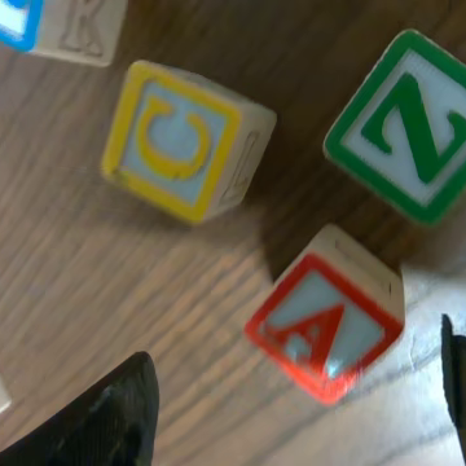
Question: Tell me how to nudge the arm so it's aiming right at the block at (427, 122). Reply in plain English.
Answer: The move is 28mm to the right and 56mm up.

